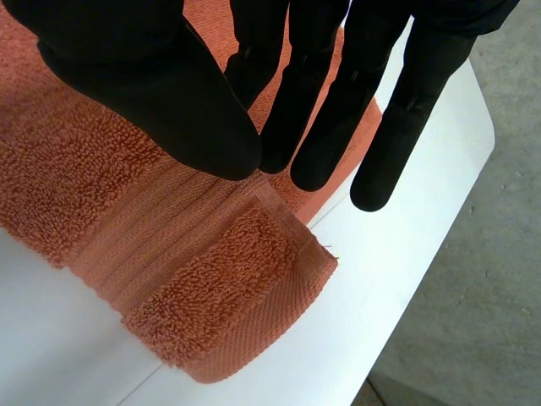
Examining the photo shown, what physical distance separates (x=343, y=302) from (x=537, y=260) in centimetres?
64.4

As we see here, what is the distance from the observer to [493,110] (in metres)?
0.601

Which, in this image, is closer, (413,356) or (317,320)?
(317,320)

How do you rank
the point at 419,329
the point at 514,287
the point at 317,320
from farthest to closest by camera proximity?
the point at 419,329
the point at 514,287
the point at 317,320

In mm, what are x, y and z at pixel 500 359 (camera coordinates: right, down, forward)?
(596, 408, 843)

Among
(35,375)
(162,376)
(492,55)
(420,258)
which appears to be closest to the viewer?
(35,375)

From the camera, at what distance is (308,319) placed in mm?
236

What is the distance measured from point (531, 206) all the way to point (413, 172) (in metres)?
0.439

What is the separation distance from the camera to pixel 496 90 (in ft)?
1.919

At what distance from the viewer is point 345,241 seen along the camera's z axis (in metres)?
0.274

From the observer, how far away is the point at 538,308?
719 millimetres

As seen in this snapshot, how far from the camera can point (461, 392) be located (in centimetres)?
99.2

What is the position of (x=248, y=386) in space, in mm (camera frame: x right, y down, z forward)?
(-12, 111, 198)

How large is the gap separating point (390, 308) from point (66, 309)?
0.834 feet

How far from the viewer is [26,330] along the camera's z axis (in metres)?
0.140

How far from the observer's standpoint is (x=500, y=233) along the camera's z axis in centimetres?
69.6

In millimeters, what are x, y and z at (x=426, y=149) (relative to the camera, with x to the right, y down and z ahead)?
(192, -61, 400)

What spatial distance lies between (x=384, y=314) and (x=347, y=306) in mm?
50

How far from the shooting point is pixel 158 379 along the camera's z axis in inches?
6.61

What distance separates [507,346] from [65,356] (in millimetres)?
995

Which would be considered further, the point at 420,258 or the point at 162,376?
the point at 420,258

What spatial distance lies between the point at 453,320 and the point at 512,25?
0.704 meters

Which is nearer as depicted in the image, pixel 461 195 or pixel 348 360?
pixel 348 360
